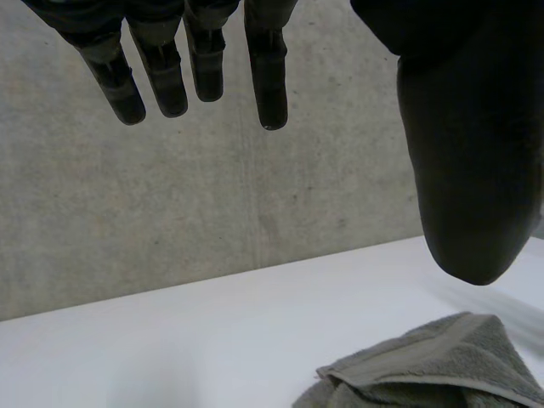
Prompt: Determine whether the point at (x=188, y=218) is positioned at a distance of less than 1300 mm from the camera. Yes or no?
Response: Yes

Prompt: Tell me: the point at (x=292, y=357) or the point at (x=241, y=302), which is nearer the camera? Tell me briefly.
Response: Looks like the point at (x=292, y=357).

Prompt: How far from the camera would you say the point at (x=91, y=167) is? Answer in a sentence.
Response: That's 622 mm.

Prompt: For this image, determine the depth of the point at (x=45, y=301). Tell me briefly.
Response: 640 mm.

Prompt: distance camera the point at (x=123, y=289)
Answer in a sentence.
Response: The point at (x=123, y=289) sits about 680 mm away.

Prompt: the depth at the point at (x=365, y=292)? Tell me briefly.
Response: 603 mm, roughly.

